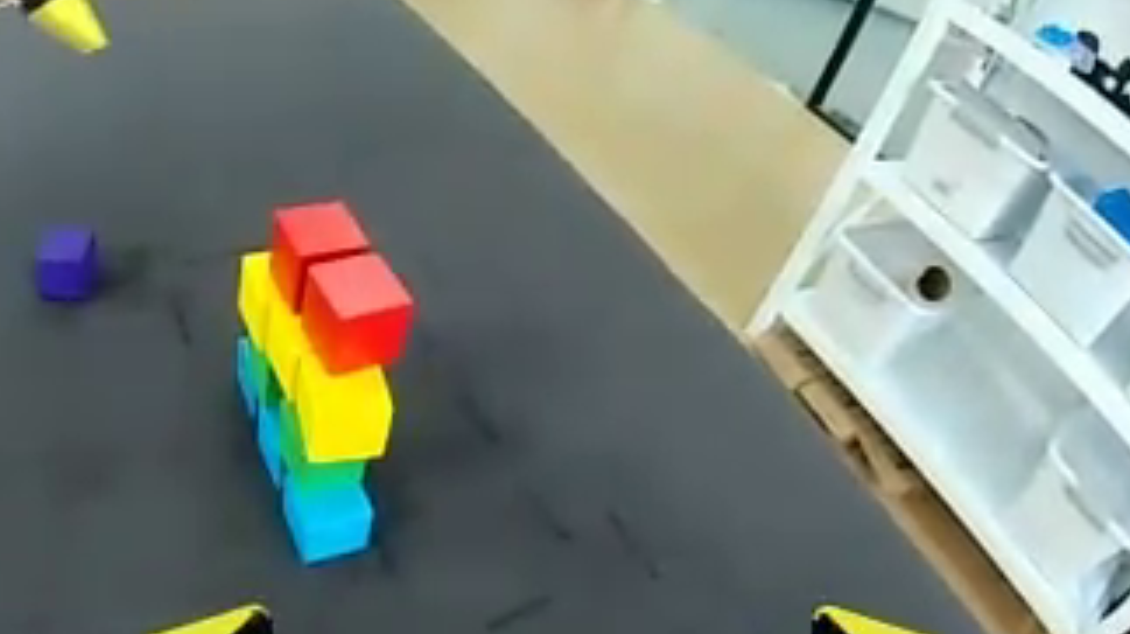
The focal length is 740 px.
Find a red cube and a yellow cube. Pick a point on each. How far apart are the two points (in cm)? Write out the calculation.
Red cube: at (355, 299), depth ≈ 25.4 cm
Yellow cube: at (341, 404), depth ≈ 26.3 cm
Difference across the image ≈ 3.9 cm
Depth difference = 26.3 − 25.4 = 0.9 cm
Distance = √(difference across the image² + depth difference²) = √(3.9² + 0.9²) = 4.0 cm
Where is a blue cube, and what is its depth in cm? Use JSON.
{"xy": [330, 523], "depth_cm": 29.0}
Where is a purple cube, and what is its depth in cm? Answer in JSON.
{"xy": [68, 246], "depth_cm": 33.5}
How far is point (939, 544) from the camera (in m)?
1.504
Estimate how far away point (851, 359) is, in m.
1.626
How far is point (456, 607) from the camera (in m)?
0.310
